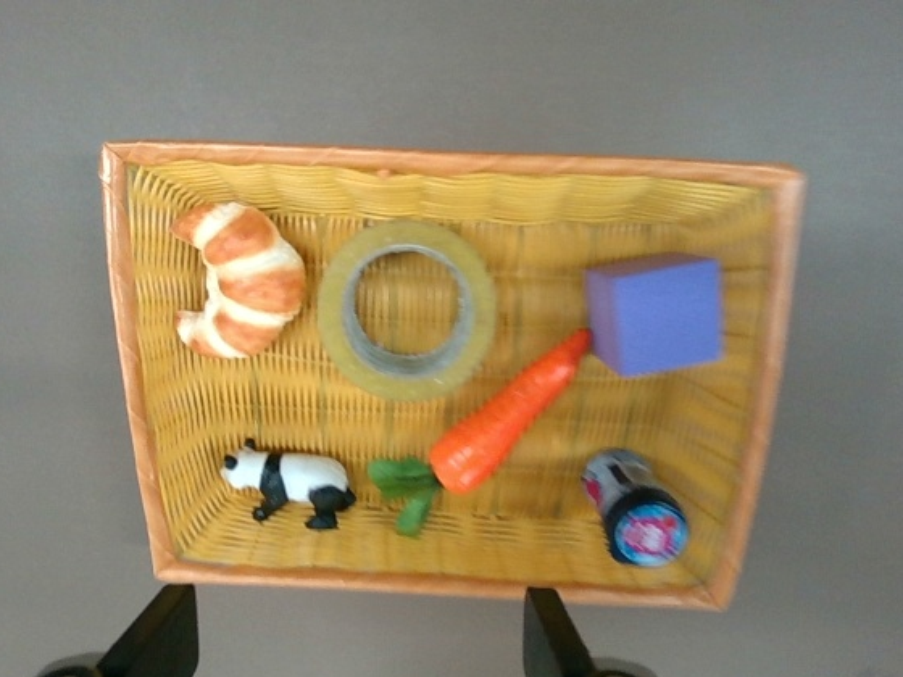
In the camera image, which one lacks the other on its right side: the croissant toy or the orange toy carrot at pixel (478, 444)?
The orange toy carrot
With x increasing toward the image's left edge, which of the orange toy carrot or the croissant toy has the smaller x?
The orange toy carrot
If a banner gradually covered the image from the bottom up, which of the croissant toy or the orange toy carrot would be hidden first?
The orange toy carrot
